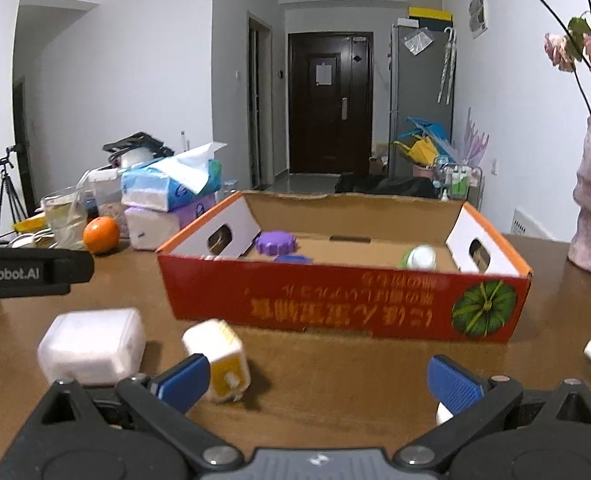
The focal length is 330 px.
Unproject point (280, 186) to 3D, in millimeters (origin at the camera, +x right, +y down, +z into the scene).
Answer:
(-187, -648, 4058)

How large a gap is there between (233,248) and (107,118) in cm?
314.9

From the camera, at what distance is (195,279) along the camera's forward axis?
281mm

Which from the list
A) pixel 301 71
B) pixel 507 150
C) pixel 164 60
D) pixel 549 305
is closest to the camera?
pixel 549 305

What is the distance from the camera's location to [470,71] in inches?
76.85

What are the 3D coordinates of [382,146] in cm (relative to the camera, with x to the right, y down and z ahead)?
(115.9, -129.5, 434.2)

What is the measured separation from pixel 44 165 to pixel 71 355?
4.194 meters

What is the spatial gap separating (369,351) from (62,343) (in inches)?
9.92

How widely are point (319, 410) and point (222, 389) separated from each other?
0.220ft

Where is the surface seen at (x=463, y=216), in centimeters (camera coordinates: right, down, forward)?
(22.6, -3.6, 41.4)

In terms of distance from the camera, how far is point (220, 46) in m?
2.523

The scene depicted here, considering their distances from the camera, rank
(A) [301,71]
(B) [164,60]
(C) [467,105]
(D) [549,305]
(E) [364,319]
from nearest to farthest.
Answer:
1. (E) [364,319]
2. (D) [549,305]
3. (C) [467,105]
4. (B) [164,60]
5. (A) [301,71]

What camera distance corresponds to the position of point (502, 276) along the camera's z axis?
0.225 meters

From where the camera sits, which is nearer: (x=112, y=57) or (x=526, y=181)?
(x=526, y=181)

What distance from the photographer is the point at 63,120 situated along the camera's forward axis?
2844mm

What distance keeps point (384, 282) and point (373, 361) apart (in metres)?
0.063

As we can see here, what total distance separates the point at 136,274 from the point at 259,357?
0.784ft

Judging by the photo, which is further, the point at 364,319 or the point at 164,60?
the point at 164,60

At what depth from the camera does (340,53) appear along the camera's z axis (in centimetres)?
406.1

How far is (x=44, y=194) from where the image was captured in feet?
10.698

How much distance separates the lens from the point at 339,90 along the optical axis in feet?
14.004

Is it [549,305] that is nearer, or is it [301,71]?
[549,305]

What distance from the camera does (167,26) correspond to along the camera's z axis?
232.8 cm
